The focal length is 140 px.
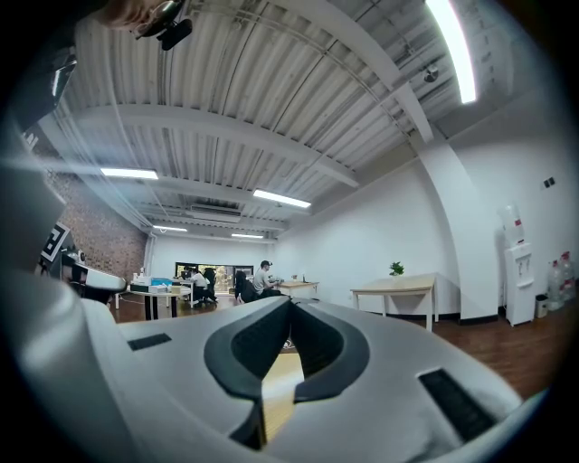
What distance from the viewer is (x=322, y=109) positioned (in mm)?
1422

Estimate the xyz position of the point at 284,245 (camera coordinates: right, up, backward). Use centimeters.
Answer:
(-26.0, -57.7, -511.5)

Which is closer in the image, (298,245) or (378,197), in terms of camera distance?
(378,197)

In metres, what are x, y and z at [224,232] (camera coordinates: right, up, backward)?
(-2.464, -0.099, -4.783)

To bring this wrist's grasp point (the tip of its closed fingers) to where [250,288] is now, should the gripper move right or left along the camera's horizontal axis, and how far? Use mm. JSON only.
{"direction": "left", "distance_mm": 765}

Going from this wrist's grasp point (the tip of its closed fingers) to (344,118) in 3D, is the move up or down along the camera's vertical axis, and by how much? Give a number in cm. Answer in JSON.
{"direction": "up", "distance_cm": 159.8}

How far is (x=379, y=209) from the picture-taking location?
2259 mm

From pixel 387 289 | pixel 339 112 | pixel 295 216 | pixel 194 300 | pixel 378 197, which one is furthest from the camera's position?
pixel 295 216

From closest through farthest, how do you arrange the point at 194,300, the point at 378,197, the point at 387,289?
the point at 387,289
the point at 378,197
the point at 194,300

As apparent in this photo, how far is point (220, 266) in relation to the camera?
464.8 centimetres

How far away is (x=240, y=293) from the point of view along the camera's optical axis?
239.6cm

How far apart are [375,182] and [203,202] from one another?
4182 millimetres

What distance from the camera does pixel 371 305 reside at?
2.192 meters

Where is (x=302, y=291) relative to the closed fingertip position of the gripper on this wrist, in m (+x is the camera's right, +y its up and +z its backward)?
(0.351, -1.842, -3.902)

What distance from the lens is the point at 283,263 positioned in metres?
5.079

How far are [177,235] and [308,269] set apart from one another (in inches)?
178.79

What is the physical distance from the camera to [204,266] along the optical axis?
435.6 cm

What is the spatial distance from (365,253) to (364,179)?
1474mm

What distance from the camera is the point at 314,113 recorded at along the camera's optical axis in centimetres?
147.5

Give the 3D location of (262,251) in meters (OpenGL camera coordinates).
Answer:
(-1.152, -0.873, -5.415)

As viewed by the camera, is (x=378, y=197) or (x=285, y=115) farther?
(x=378, y=197)

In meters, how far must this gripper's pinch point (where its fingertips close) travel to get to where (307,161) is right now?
2.212

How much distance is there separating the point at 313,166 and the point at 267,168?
918mm

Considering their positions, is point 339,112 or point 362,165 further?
point 362,165

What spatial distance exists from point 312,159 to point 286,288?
2.352 meters

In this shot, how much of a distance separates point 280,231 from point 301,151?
3.750 metres

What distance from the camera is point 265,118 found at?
152.5 centimetres
